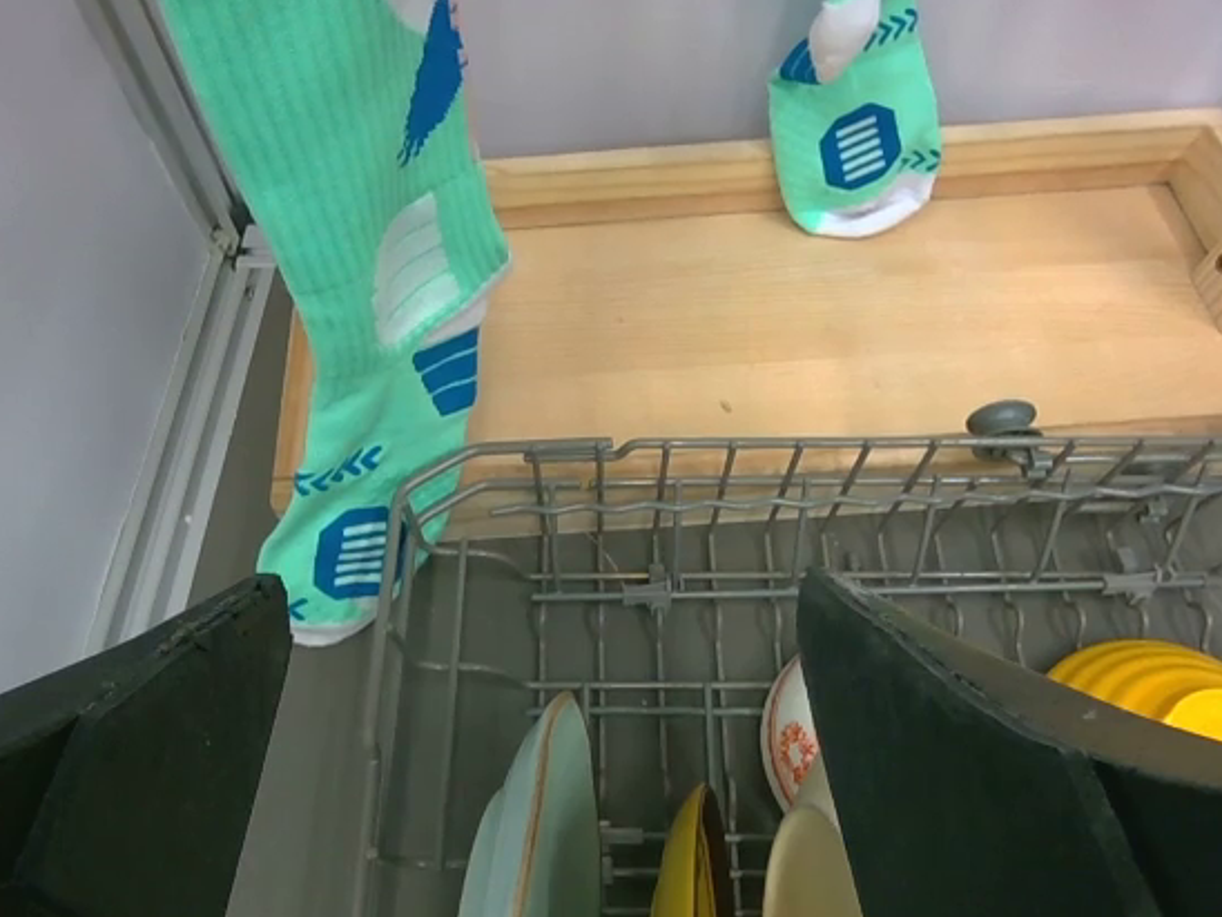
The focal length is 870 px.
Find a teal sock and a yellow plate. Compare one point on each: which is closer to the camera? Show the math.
Teal sock: at (857, 132), depth ≈ 51.0 cm
Yellow plate: at (1203, 712), depth ≈ 34.8 cm
Compare the depths: 34.8 < 51.0
Closer to the camera: yellow plate
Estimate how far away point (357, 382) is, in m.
0.32
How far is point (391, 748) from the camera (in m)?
0.42
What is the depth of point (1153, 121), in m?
0.53
